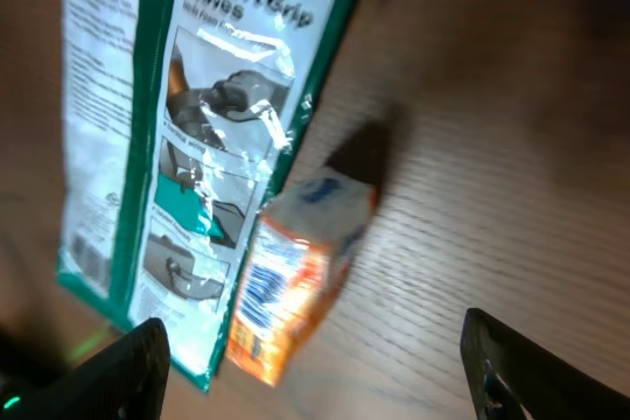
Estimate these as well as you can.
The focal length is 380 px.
Query: With the gripper at the image centre, which of its sides is more likely to bump the package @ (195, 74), left or right?
Result: left
Query: Suppose a bug flipped the camera feed horizontally. Would the barcode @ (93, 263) then show up to the right or left of the package?
Result: right
Query: Suppose a sheet of paper hides the photo's left half. Would most of the barcode be hidden?
Result: yes
Query: If the rule is 'grab the barcode unless it is farther from the camera than the package', should the barcode be grabbed?
Result: no
Query: Would it be accurate to say the barcode is farther from the camera than the package?
Result: yes
